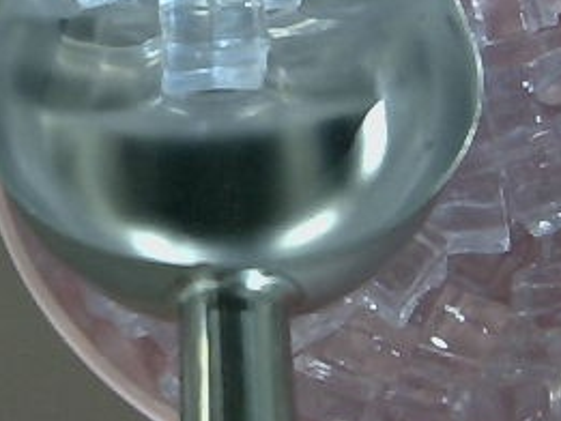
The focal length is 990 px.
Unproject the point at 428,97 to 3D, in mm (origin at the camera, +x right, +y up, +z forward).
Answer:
(24, 18, 163)

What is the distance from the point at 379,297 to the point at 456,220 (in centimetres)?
3.0

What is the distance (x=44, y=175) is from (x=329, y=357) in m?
0.109

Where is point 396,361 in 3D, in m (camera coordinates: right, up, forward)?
(0.027, -0.035, 0.246)

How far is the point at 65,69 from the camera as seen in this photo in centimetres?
16.1

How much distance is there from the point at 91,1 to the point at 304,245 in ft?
0.185

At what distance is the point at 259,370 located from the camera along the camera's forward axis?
0.483 feet

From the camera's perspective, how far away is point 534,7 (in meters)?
0.276

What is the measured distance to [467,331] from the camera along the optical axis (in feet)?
0.823

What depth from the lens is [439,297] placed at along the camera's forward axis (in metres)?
0.260

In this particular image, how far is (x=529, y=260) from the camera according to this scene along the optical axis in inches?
10.45

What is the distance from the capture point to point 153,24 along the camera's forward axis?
0.163 meters

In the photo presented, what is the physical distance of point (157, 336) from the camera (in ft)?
0.699

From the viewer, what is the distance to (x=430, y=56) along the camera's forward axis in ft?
0.540

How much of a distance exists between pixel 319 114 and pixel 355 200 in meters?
0.015

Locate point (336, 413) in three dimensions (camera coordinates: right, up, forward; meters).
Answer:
(0.012, -0.045, 0.234)
